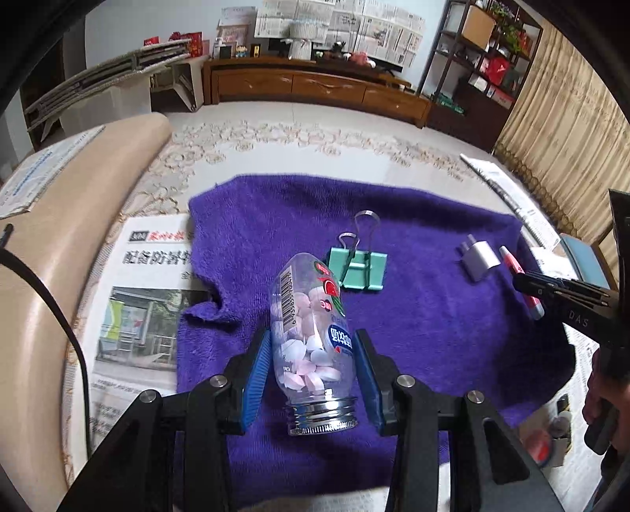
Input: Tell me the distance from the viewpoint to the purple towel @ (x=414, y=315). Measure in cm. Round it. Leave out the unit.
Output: 16
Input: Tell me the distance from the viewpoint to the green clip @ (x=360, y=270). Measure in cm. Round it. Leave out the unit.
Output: 17
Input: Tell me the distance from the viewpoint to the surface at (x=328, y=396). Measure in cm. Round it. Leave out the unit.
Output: 9
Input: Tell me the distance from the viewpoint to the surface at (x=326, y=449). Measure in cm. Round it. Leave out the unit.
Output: 11
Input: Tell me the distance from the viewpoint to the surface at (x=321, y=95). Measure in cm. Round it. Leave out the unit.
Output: 147
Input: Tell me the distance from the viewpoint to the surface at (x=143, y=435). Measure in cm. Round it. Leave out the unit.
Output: 4
